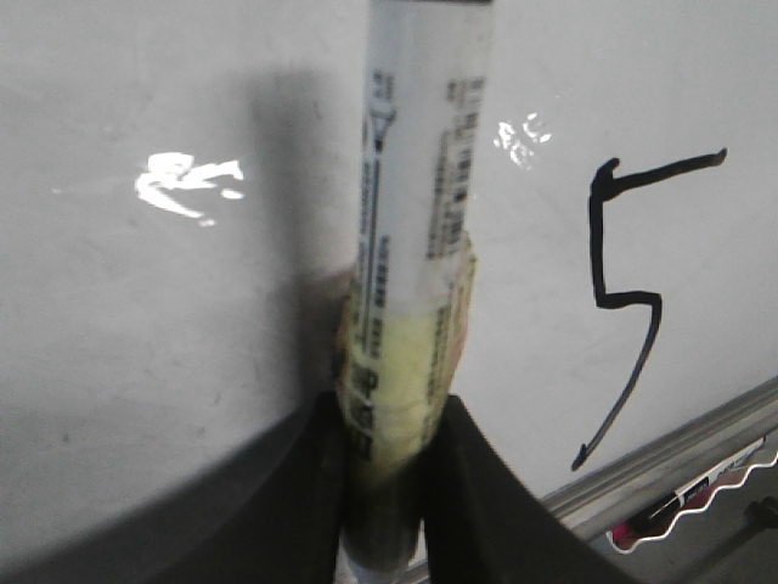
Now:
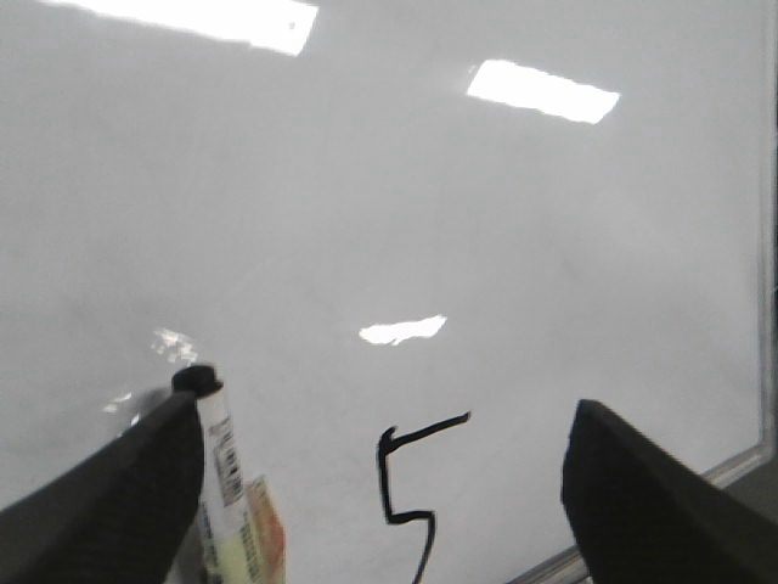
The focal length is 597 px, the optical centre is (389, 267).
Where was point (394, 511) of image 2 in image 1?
[608, 289]
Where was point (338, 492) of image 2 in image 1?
[529, 253]
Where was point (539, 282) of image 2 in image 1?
out of view
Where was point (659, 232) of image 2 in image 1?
out of view
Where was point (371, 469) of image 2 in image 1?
[579, 222]
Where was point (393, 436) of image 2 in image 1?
[614, 174]
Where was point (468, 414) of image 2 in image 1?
[724, 152]
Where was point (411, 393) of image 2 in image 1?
[647, 104]
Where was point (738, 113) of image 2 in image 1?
out of view
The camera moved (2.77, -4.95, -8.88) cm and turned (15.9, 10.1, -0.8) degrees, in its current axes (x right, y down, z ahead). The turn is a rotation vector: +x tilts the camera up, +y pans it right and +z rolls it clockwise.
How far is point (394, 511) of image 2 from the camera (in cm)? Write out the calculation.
Same point in image 1: (608, 289)
Lens distortion: small
Corrected for the turn = (608, 289) rotated by (-15.9, -10.1, 0.8) degrees = (500, 459)
Parallax in x = 500 - 394 = 106 px
Pixels from centre = 500 - 389 = 111 px
Depth = (focal length * move right - pixels from centre * move ahead) / parallax = (597 * 2.77 - 111 * (-8.88)) / 106 = (1653.69 - (-985.68)) / 106 = 2639.37 / 106 = 24.9 cm
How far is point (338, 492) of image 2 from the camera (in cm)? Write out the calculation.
Same point in image 1: (529, 253)
Lens distortion: small
Corrected for the turn = (529, 253) rotated by (-15.9, -10.1, 0.8) degrees = (422, 422)
Parallax in x = 422 - 338 = 84 px
Pixels from centre = 422 - 389 = 33 px
Depth = (focal length * move right - pixels from centre * move ahead) / parallax = (597 * 2.77 - 33 * (-8.88)) / 84 = (1653.69 - (-293.04)) / 84 = 1946.73 / 84 = 23.2 cm
